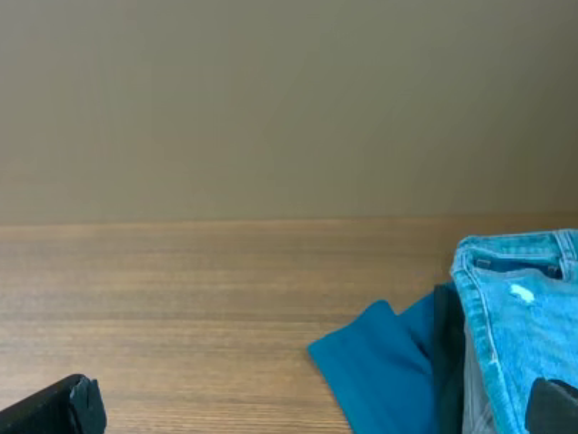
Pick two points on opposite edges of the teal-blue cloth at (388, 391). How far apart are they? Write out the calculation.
True span ≈ 7.5 cm
Endpoints: (333, 393), (437, 390)
Apparent span = √((437 − 333)² + (393 − 390)²) = 104 px
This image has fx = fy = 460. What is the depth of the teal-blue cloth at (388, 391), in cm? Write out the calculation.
Depth = focal length × true span / apparent span = 460 × 7.5 / 104 = 33.2 cm
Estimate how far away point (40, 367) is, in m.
0.39
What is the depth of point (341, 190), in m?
0.61
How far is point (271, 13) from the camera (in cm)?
51.9
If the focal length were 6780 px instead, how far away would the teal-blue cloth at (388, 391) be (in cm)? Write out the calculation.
Depth = focal length × true span / apparent span = 6780 × 7.5 / 104 = 488.9 cm
